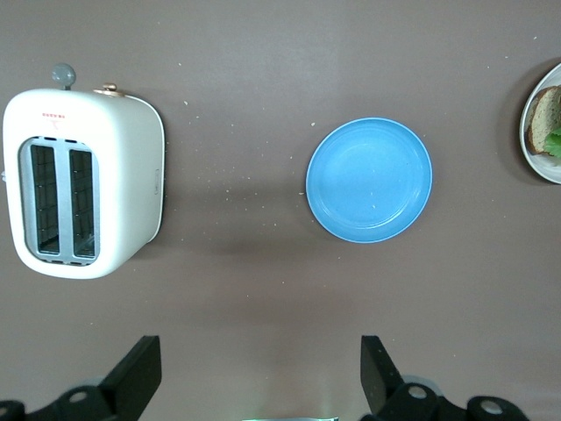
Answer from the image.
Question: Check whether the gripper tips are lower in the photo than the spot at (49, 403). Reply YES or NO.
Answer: NO.

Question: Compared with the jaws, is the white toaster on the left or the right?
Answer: That's left.

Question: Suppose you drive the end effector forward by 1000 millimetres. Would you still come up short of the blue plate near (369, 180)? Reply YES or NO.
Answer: NO

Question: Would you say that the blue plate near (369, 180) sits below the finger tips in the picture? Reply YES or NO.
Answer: NO.

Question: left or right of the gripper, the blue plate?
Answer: Right, I think.

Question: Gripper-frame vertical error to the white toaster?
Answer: 113 millimetres up.

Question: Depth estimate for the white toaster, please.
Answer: 375 millimetres from the camera.

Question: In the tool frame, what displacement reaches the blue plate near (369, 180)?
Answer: It's 148 millimetres right, 83 millimetres up and 391 millimetres forward in the gripper's frame.

